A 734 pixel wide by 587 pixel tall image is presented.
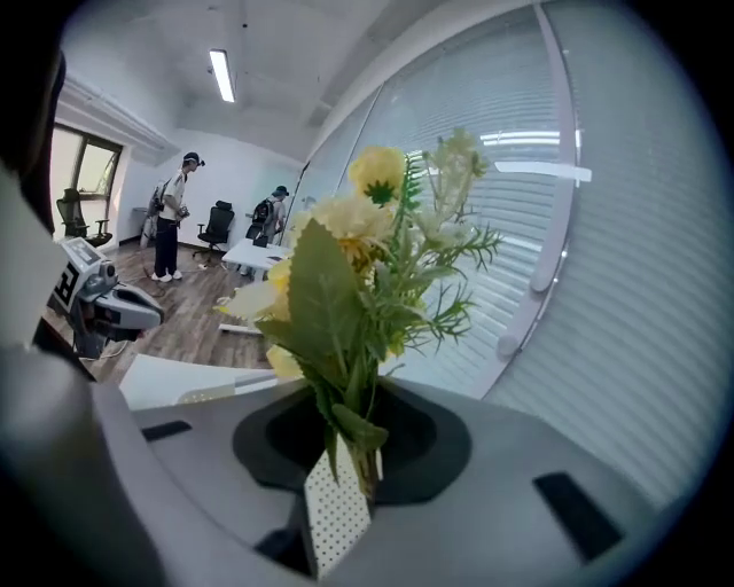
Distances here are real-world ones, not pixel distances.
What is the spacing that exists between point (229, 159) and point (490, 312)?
370.8cm

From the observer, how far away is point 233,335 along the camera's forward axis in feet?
3.933

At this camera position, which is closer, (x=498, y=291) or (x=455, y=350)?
(x=498, y=291)

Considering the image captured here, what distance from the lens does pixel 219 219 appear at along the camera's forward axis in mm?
2277

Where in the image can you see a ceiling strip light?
[221,75]

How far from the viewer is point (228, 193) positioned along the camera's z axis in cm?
223.6

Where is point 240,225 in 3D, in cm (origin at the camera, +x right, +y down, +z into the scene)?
(-211.9, -117.5, 253.8)

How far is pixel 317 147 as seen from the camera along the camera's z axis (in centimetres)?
214.7

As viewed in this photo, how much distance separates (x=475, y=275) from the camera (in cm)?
30.2

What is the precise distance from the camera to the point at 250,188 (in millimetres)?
2387

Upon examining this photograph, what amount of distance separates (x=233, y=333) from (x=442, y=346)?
1.536 m

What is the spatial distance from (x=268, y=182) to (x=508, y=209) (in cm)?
339.8

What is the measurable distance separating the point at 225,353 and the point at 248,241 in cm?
122.9

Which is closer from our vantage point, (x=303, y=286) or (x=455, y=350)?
(x=303, y=286)

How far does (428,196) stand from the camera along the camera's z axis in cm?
43.2

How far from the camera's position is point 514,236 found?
9.62 inches

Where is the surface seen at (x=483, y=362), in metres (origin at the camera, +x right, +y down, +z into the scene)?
(0.216, 0.125, 0.259)

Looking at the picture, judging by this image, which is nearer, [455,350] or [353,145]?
[455,350]
